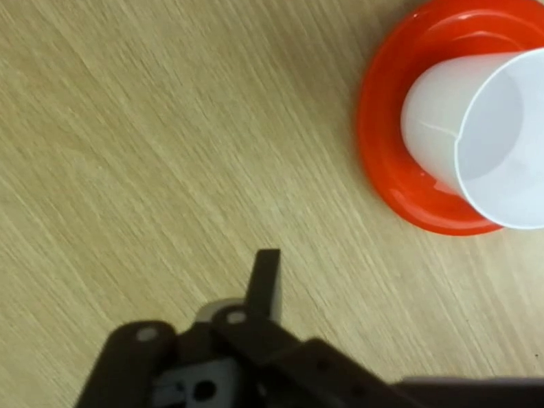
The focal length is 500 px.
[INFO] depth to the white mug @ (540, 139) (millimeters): 237
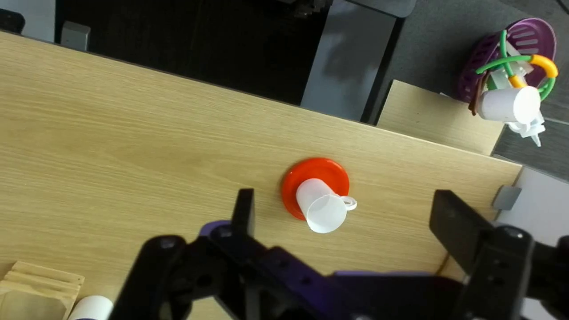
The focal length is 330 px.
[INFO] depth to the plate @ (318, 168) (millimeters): 613
